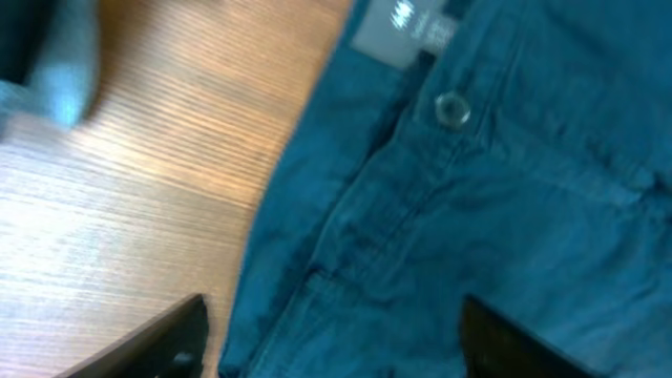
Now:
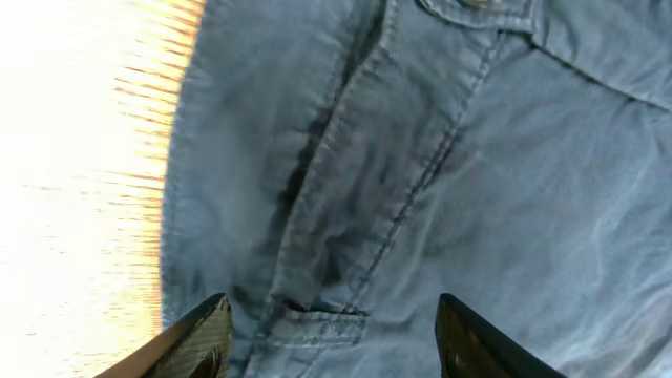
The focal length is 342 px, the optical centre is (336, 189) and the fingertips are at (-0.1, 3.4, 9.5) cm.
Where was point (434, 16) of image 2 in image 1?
[423, 130]
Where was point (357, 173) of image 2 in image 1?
[368, 207]
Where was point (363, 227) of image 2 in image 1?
[369, 238]
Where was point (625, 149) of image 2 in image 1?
[559, 214]
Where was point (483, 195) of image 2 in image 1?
[449, 232]
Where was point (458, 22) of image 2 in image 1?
[437, 134]
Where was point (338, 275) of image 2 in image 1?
[348, 263]
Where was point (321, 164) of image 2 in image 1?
[347, 199]
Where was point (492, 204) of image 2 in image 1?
[455, 238]
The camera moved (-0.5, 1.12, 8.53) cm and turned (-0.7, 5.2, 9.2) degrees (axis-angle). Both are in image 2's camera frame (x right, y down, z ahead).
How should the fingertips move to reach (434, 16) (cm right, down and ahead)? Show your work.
Same point in image 1: (423, 130)
Lens distortion: small
Without the rotation = (423, 130) rotated by (0.7, -5.2, -9.2) degrees = (380, 116)
Disparity in y = 116 - 16 = 100 px
Pixels from centre = 116 - 189 = -73 px
Depth = (focal length * move down - pixels from centre * move ahead) / disparity = (342 * 1.12 - (-73) * 8.53) / 100 = (383.04 - (-622.69)) / 100 = 1005.73 / 100 = 10.1 cm
Right of the camera = (x - centre x) * depth / focal length = (434 - 336) * 10.1 / 342 = 2.9 cm
Down from the camera = (y - centre y) * depth / focal length = (16 - 189) * 10.1 / 342 = -5.1 cm
From the fingertips = (right, down, depth) - fingertips = (2.9, -5.1, 10.1) - (-0.1, 3.4, 9.5) = (3.0, -8.5, 0.6) cm
Between the fingers? no
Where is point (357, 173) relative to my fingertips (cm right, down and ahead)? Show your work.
Same point in image 1: (368, 207)
Lens distortion: small
Without the rotation = (368, 207) rotated by (0.7, -5.2, -9.2) degrees = (339, 200)
Disparity in y = 200 - 173 = 27 px
Pixels from centre = 200 - 189 = 11 px
Depth = (focal length * move down - pixels from centre * move ahead) / disparity = (342 * 1.12 - 11 * 8.53) / 27 = (383.04 - 93.83) / 27 = 289.21 / 27 = 10.7 cm
Right of the camera = (x - centre x) * depth / focal length = (357 - 336) * 10.7 / 342 = 0.7 cm
Down from the camera = (y - centre y) * depth / focal length = (173 - 189) * 10.7 / 342 = -0.5 cm
From the fingertips = (right, down, depth) - fingertips = (0.7, -0.5, 10.7) - (-0.1, 3.4, 9.5) = (0.8, -3.9, 1.2) cm
Between the fingers? no
